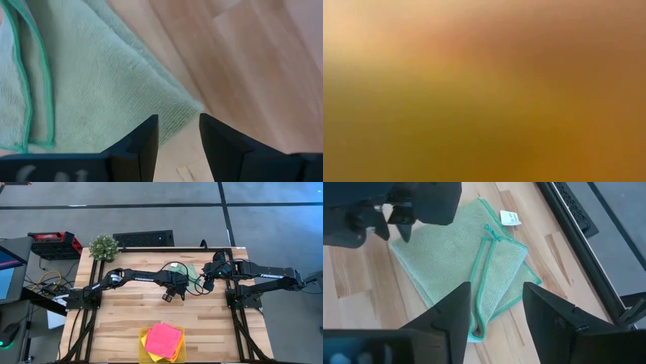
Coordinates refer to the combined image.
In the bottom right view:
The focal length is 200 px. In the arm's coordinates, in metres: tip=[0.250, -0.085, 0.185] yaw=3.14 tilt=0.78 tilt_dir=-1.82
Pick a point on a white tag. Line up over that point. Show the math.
White tag: pixel (509, 217)
Going straight down, the gripper lands at: (454, 318)
Offset right in the picture ~ 0.097 m
Offset up in the picture ~ 0.186 m
Picture right, in the arm's axes = (cos(yaw), sin(yaw)) = (cos(3.14), sin(3.14)) = (-1.000, 0.002)
Picture up, in the arm's axes = (-sin(yaw), cos(yaw)) = (-0.002, -1.000)
Move = offset right * picture right + offset up * picture up = 0.097 * (-1.000, 0.002) + 0.186 * (-0.002, -1.000) = (-0.097, -0.186) m
Goal = tip + move = (0.250, -0.085) + (-0.097, -0.186) = (0.153, -0.271) m
Length of the move = sqrt((-0.097)**2 + (-0.186)**2) = 0.210 m
Already lined up (within 0.02 m)? 0.210 >= 0.02, so no
